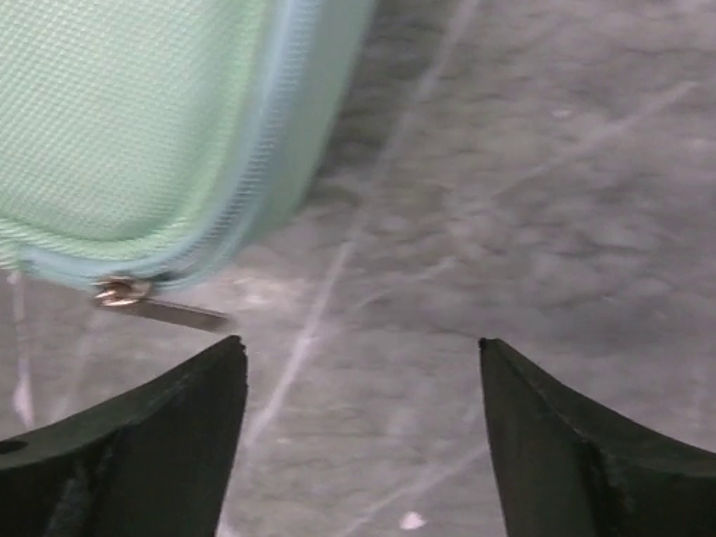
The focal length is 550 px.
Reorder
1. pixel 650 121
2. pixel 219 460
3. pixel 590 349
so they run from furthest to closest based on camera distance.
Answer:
pixel 590 349 > pixel 650 121 > pixel 219 460

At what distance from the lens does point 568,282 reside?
0.213 meters

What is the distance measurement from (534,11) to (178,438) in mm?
179

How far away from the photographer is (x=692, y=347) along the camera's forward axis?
0.703 feet

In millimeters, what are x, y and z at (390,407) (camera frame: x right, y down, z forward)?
(14, 58, 230)

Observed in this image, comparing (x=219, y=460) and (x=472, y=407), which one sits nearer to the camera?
(x=219, y=460)

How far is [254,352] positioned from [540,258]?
121mm

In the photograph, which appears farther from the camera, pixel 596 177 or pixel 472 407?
pixel 472 407

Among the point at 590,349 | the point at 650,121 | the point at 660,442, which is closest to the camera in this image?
the point at 660,442

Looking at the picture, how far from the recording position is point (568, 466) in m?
0.076

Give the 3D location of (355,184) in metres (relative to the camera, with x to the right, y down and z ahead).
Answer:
(-0.001, -0.032, 0.211)

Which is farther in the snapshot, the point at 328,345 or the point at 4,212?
the point at 328,345

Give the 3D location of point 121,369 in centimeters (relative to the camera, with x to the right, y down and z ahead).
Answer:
(-10.0, 4.3, 23.6)

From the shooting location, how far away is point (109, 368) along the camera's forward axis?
0.236 m

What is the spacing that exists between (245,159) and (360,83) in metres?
0.097

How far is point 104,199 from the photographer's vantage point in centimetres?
12.2

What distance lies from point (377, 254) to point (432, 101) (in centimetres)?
6.1

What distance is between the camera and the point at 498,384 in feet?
0.406

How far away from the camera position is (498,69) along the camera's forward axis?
0.648 ft

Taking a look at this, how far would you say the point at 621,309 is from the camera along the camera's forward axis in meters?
0.213

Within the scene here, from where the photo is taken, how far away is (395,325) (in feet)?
0.728

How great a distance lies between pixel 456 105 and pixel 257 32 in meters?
0.106
